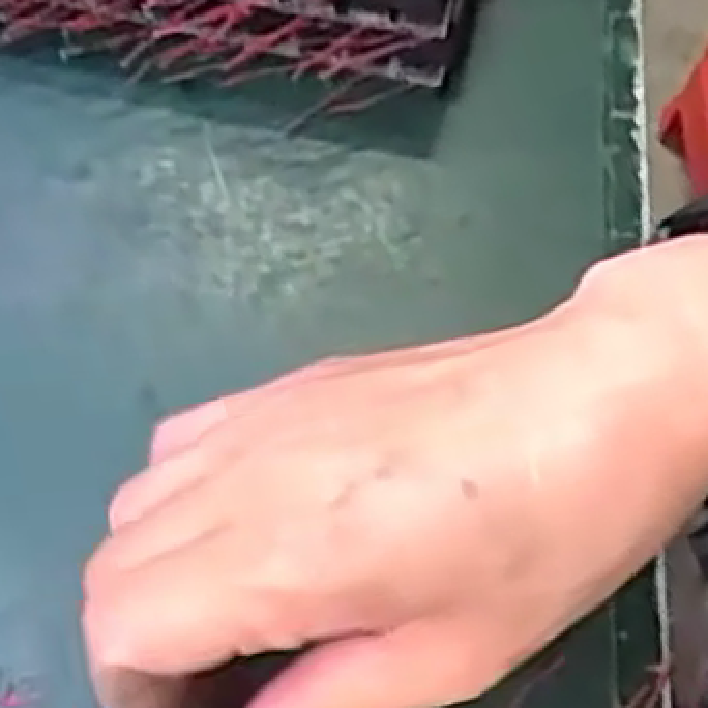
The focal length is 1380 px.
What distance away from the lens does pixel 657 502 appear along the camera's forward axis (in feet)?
0.891

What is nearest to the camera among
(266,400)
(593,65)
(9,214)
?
(266,400)

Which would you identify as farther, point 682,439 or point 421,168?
point 421,168

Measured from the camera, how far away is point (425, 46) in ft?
1.371

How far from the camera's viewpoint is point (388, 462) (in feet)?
0.882

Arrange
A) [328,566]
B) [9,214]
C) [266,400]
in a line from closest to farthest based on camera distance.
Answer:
1. [328,566]
2. [266,400]
3. [9,214]

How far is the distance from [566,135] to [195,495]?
7.61 inches

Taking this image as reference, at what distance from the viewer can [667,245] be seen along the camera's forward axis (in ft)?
1.007

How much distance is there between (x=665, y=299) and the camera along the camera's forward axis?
292 mm

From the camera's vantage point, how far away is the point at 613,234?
407mm

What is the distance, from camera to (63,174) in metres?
0.412

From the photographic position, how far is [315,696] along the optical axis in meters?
0.285

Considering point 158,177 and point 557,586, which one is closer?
point 557,586

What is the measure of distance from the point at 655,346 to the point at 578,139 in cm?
15.6

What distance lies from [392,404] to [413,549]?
0.033 m

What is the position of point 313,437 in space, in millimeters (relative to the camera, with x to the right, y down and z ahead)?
(-8, 17, 278)

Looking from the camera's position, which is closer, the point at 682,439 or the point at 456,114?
the point at 682,439

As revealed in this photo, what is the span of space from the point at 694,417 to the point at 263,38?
0.204m

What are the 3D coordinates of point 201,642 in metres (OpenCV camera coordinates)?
(-0.029, 0.055, 0.269)

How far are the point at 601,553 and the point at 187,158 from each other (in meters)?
0.202

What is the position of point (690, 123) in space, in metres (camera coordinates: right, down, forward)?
(0.331, -0.227, 1.334)

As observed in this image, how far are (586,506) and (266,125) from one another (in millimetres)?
194

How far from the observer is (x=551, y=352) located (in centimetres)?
28.6
